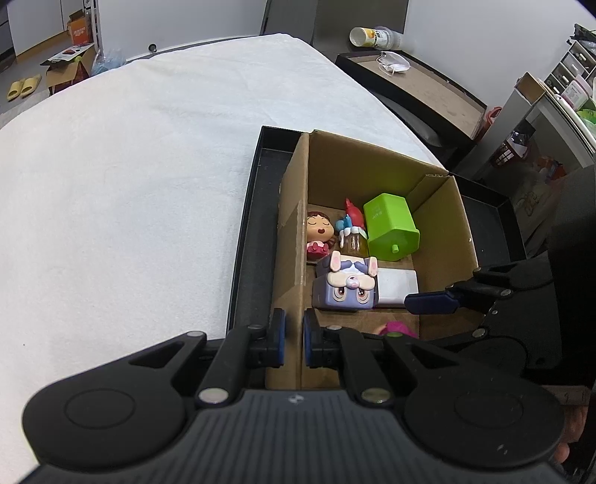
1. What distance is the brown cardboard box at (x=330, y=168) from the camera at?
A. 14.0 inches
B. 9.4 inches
B
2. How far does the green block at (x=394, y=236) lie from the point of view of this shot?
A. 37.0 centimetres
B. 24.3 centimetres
B
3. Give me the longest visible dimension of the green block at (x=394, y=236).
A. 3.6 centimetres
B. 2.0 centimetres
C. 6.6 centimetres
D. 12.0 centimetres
C
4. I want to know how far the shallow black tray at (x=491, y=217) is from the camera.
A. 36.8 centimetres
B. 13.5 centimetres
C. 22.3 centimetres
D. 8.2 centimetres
A
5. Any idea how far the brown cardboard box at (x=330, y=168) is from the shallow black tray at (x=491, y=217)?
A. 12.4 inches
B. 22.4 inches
A
